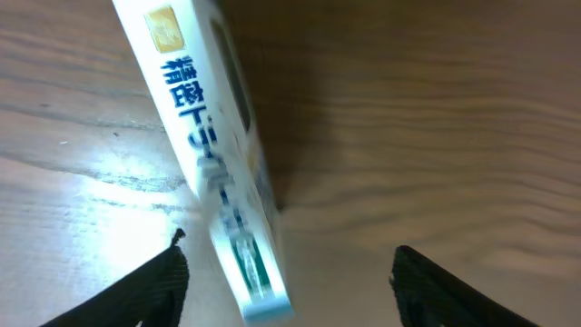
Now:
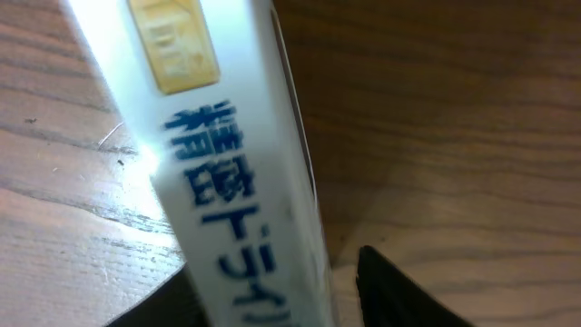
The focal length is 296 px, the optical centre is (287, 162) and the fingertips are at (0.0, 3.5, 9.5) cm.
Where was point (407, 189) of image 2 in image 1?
[327, 143]
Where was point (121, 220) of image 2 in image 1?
[116, 182]
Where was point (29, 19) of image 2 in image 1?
[48, 30]
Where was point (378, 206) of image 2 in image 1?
[307, 157]
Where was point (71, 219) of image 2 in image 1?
[74, 184]
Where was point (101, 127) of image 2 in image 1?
[101, 108]
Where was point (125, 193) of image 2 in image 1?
[119, 160]
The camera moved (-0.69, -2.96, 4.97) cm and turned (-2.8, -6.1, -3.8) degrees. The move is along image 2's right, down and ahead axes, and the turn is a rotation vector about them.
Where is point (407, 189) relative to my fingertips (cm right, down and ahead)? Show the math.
Match in image 1: (327, 143)
Lens distortion: small
With the camera's turn undone = (327, 143) rotated by (2.8, 6.1, 3.8) degrees = (362, 132)
Parallax in y = 132 − 189 = -57 px
Pixels from centre = 132 − 162 = -30 px
Depth = (focal length × move down − pixels from centre × move ahead) ÷ parallax = (296 × (-2.96) − (-30) × 4.97) ÷ (-57) = (-876.16 − (-149.1)) ÷ (-57) = -727.06 ÷ (-57) = 12.8 cm
Right of the camera = (x − centre x) × depth ÷ focal length = (407 − 287) × 12.8 ÷ 296 = 5.2 cm
Down from the camera = (y − centre y) × depth ÷ focal length = (189 − 162) × 12.8 ÷ 296 = 1.2 cm
From the fingertips = (right, down, depth) − fingertips = (5.2, 1.2, 12.8) − (0.0, 3.5, 9.5) = (5.2, -2.3, 3.3) cm
If I closed now, would that point be between the fingertips? no
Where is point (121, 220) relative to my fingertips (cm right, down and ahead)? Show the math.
Match in image 1: (116, 182)
Lens distortion: small
With the camera's turn undone = (116, 182) rotated by (2.8, 6.1, 3.8) degrees = (155, 157)
Parallax in y = 157 − 220 = -63 px
Pixels from centre = 157 − 162 = -5 px
Depth = (focal length × move down − pixels from centre × move ahead) ÷ parallax = (296 × (-2.96) − (-5) × 4.97) ÷ (-63) = (-876.16 − (-24.85)) ÷ (-63) = -851.31 ÷ (-63) = 13.5 cm
Right of the camera = (x − centre x) × depth ÷ focal length = (121 − 287) × 13.5 ÷ 296 = -7.6 cm
Down from the camera = (y − centre y) × depth ÷ focal length = (220 − 162) × 13.5 ÷ 296 = 2.6 cm
From the fingertips = (right, down, depth) − fingertips = (-7.6, 2.6, 13.5) − (0.0, 3.5, 9.5) = (-7.6, -0.9, 4.0) cm
If I closed now, would that point be between the fingertips? no
